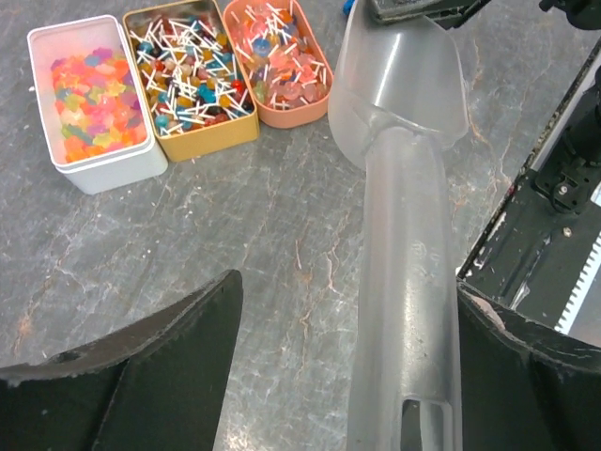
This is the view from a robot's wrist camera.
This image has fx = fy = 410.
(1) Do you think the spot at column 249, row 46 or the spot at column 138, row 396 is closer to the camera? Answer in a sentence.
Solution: Of the spot at column 249, row 46 and the spot at column 138, row 396, the camera is closer to the spot at column 138, row 396.
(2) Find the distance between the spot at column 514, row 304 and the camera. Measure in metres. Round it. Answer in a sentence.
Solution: The distance between the lens and the spot at column 514, row 304 is 0.43 m.
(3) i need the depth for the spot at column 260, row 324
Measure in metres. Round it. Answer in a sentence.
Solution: From the viewpoint of this photo, the spot at column 260, row 324 is 0.43 m away.
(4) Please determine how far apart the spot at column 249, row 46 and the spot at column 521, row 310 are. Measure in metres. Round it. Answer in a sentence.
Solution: The distance of the spot at column 249, row 46 from the spot at column 521, row 310 is about 0.45 m.
